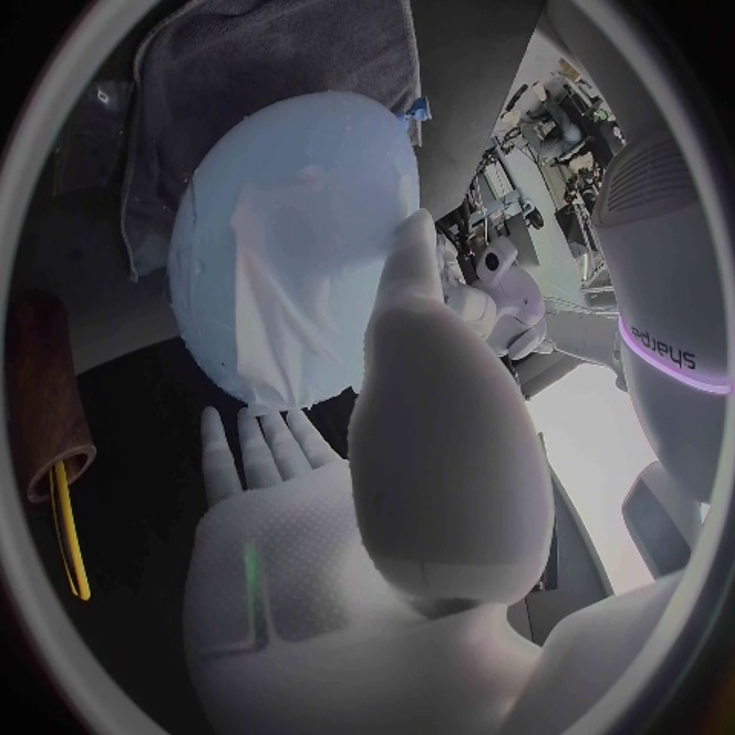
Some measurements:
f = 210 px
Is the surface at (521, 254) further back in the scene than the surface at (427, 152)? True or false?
True
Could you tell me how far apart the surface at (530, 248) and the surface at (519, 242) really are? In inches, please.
Around 3.3 inches
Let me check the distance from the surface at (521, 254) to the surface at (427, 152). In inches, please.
Around 51.0 inches
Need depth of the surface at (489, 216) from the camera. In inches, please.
Around 41.5 inches
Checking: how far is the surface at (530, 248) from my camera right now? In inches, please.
Around 40.1 inches
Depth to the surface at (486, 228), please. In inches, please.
Around 43.1 inches
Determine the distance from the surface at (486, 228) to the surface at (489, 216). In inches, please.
Around 2.8 inches
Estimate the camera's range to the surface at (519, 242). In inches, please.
Around 41.1 inches
